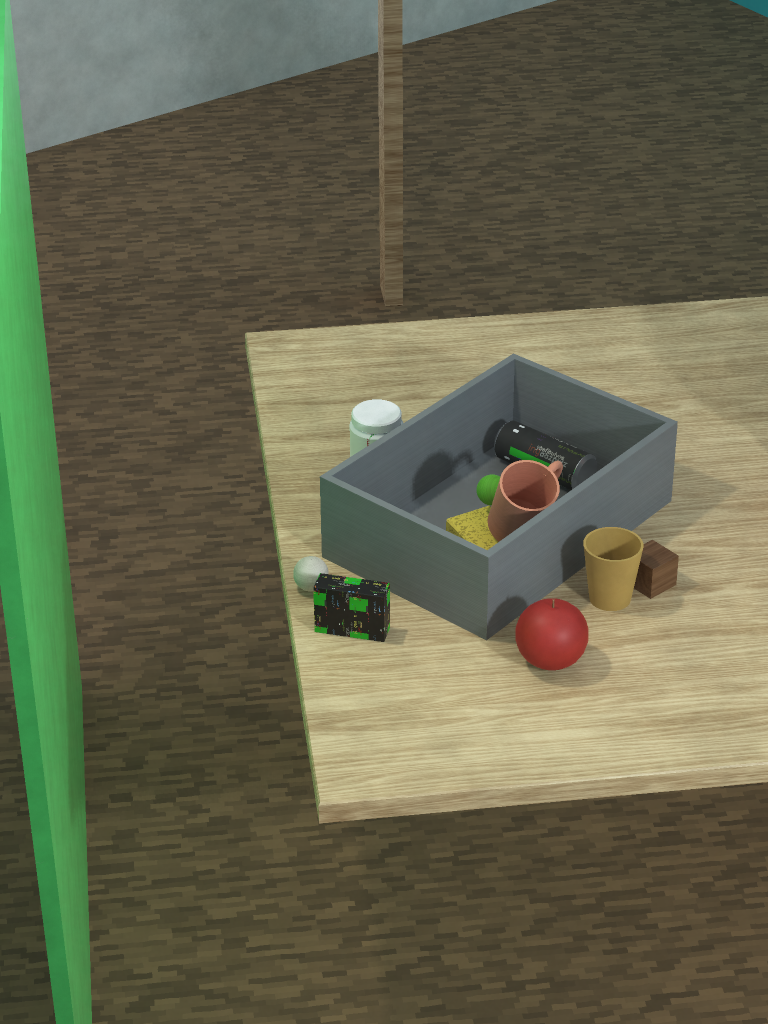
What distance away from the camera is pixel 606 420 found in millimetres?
2892

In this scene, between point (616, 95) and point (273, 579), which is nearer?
point (273, 579)

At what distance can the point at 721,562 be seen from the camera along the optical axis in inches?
109.52

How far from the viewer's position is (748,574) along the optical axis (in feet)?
9.06

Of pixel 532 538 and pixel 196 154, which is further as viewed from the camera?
pixel 196 154

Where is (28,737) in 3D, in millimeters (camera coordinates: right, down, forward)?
(-363, 230, 2308)

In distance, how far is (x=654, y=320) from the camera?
3.27 metres

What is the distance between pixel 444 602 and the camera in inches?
105.38

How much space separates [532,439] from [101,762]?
943 mm

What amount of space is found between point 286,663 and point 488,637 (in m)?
1.02

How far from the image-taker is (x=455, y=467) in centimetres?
294.0

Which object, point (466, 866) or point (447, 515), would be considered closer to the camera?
point (447, 515)

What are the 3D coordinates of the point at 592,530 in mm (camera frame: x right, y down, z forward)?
(254, 23, 2758)

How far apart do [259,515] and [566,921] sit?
110.8 centimetres

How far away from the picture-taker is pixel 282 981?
306.8 cm

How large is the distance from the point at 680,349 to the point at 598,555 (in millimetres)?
589

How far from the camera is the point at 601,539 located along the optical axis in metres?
2.71
